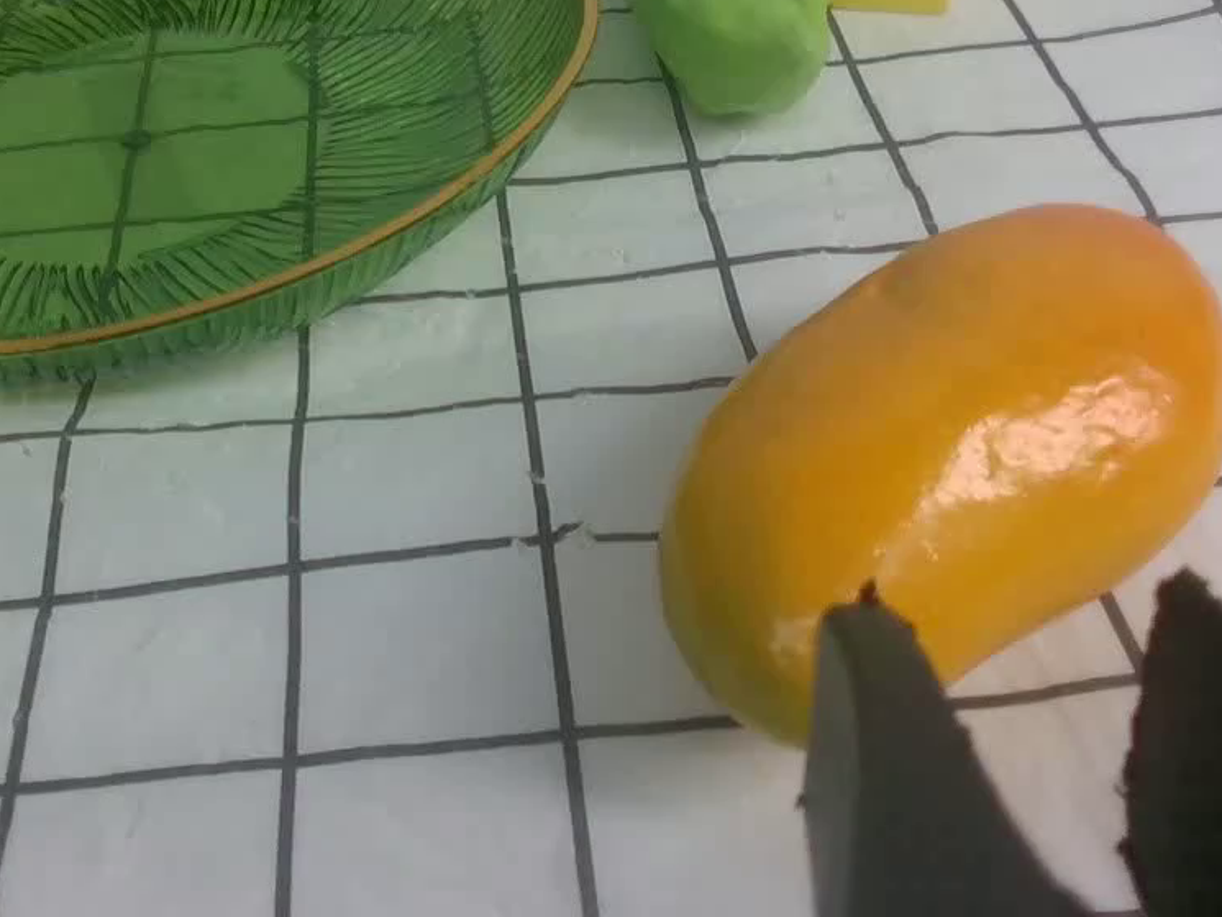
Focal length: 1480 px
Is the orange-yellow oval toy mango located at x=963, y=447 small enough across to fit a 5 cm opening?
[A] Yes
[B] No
B
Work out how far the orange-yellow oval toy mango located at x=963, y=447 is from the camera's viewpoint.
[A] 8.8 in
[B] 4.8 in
A
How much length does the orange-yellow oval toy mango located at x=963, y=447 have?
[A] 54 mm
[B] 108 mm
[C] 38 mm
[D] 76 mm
B
